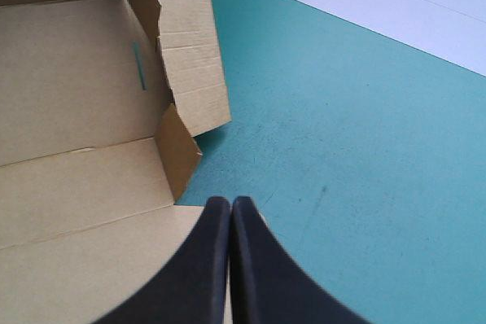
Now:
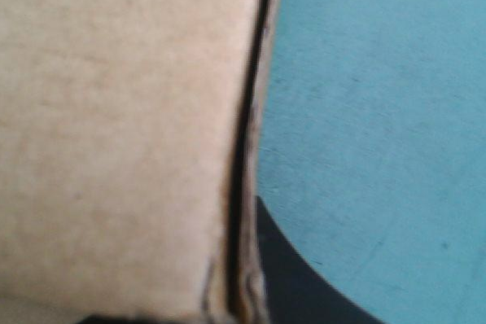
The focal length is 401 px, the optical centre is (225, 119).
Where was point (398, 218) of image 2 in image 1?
[278, 187]
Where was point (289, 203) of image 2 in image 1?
[227, 178]
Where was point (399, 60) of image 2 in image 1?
[281, 120]
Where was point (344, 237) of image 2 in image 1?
[253, 194]
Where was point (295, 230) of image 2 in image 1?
[230, 190]
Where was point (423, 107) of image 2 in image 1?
[291, 140]
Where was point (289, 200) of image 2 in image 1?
[227, 177]
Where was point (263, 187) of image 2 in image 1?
[215, 170]
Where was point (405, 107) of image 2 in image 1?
[283, 140]
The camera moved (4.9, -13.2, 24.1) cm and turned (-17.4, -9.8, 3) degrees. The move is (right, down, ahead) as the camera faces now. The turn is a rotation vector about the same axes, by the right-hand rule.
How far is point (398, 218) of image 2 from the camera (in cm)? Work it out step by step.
Match in image 1: (278, 187)
Lens distortion: small
Without the rotation = (278, 187) rotated by (17.4, 9.8, -3) degrees = (351, 59)
Shift in y = 59 - 218 = -159 px
Pixels from centre = 59 - 119 = -60 px
Depth = (focal length × move down - pixels from centre × move ahead) / shift = (401 × (-13.2) - (-60) × 24.1) / (-159) = (-5293.2 - (-1446)) / (-159) = -3847.2 / (-159) = 24.2 cm
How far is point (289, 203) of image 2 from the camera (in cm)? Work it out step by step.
Match in image 1: (227, 178)
Lens distortion: small
Without the rotation = (227, 178) rotated by (17.4, 9.8, -3) degrees = (297, 53)
Shift in y = 53 - 203 = -150 px
Pixels from centre = 53 - 119 = -66 px
Depth = (focal length × move down - pixels from centre × move ahead) / shift = (401 × (-13.2) - (-66) × 24.1) / (-150) = (-5293.2 - (-1590.6)) / (-150) = -3702.6 / (-150) = 24.7 cm
